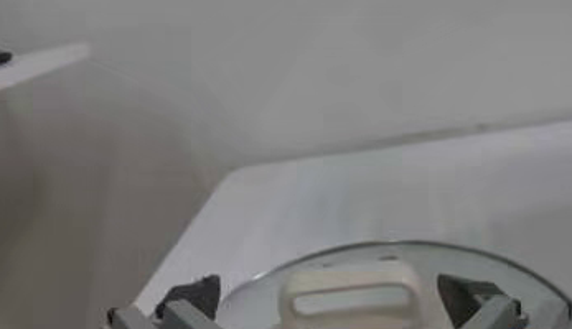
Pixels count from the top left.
Prompt: For the surface at [525, 117] and the surface at [465, 247], which is farther from the camera?
Response: The surface at [525, 117].

Prompt: which is nearer, the surface at [205, 181] or the surface at [501, 35]
Response: The surface at [501, 35].

Prompt: Tell me if the surface at [48, 13] is beyond 69 inches from the camera. Reply YES or NO.
Response: NO.

Prompt: Find the distance between the surface at [190, 147] and the camera. Answer in inches.
Response: Roughly 29.8 inches.

Prompt: Tell me the distance from the camera to the surface at [327, 56]. Answer in inches.
Response: Roughly 26.5 inches.

